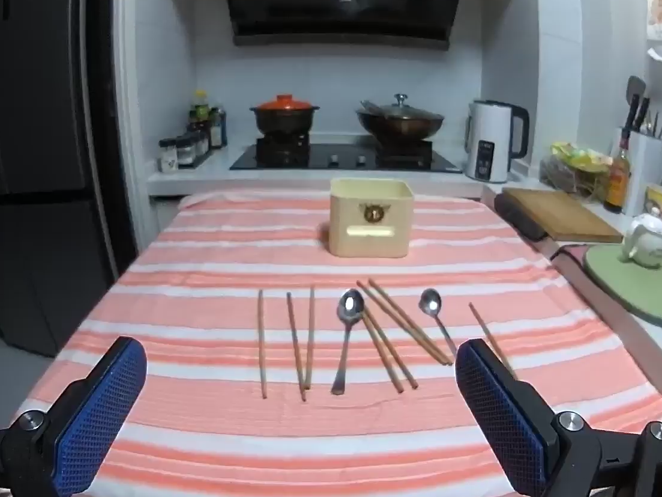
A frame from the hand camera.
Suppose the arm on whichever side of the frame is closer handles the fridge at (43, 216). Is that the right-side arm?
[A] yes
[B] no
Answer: B
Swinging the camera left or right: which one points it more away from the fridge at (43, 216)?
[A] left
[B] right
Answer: B
